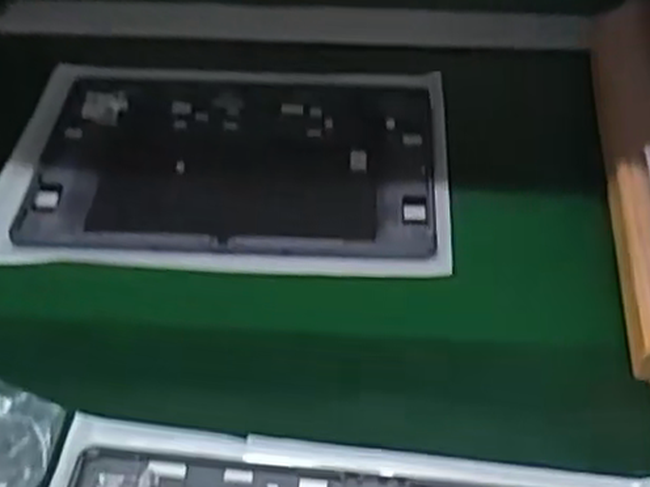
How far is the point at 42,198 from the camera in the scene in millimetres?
554

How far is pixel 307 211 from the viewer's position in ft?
1.804

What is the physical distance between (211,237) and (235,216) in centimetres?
2.3

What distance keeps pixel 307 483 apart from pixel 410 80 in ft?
1.092

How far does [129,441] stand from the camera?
1.387 ft

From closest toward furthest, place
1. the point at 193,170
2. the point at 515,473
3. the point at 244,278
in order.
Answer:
the point at 515,473 < the point at 244,278 < the point at 193,170

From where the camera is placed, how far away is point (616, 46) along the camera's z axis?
0.651 meters

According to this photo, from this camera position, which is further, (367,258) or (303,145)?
(303,145)

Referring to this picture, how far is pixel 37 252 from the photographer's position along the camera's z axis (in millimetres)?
521

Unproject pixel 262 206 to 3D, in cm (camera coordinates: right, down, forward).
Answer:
(-3.9, -2.3, 55.3)

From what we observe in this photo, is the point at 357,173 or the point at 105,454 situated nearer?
the point at 105,454

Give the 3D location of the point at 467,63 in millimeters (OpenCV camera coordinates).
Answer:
(108, -136, 670)

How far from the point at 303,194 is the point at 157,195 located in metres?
0.091

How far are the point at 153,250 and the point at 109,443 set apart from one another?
0.133 meters

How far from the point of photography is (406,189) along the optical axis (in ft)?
1.847

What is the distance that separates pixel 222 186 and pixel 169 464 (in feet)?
0.676

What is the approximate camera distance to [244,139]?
602 millimetres

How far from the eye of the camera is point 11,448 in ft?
1.392

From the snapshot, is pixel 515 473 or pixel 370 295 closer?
pixel 515 473

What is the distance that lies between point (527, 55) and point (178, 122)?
265mm

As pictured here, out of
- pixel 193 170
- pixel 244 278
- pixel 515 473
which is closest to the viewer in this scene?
pixel 515 473

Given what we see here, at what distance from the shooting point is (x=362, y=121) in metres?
0.615

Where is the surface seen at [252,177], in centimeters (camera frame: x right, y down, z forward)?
(-4.7, -4.3, 57.3)
